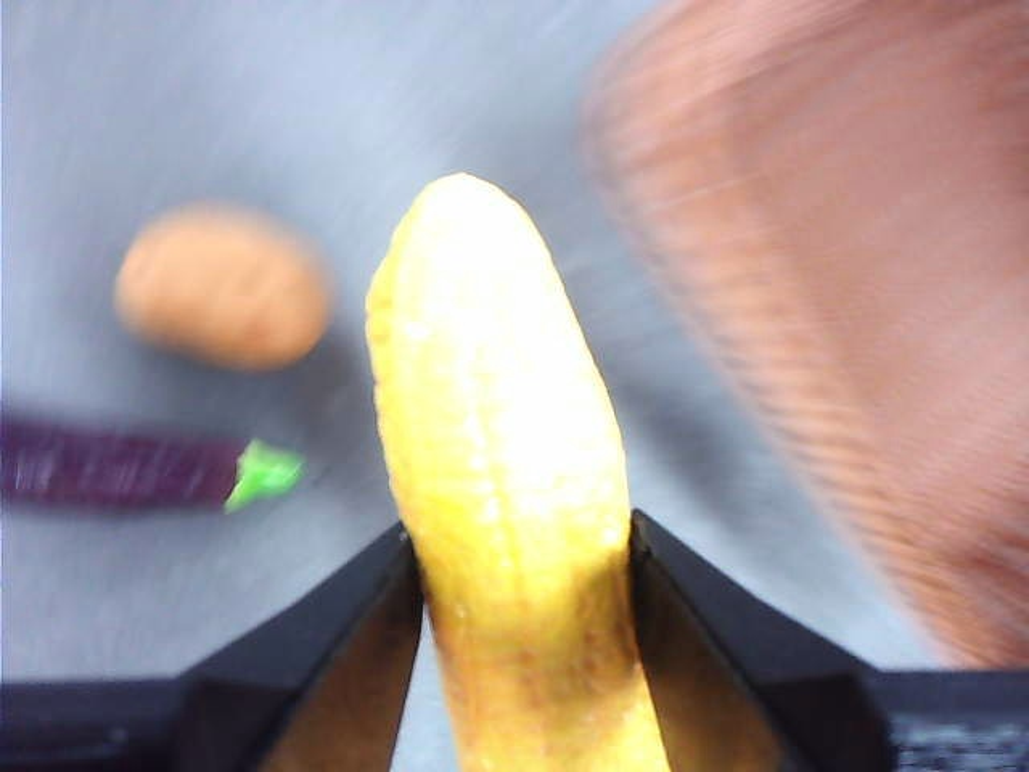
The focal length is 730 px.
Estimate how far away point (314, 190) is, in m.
0.427
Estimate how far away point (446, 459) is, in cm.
11.3
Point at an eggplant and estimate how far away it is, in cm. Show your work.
Location: (58, 465)
Opposite edges: (144, 507), (152, 435)
Size in pixels = sqrt((152 - 144)**2 + (507 - 435)**2) = 72 px
Actual size ~ 3.1 cm
Distance from the camera = focal length * actual size / size in pixels = 730 * 3.1 / 72 = 31.4 cm
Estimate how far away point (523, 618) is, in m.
0.118
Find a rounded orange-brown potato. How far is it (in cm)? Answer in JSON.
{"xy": [216, 285], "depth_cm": 32.3}
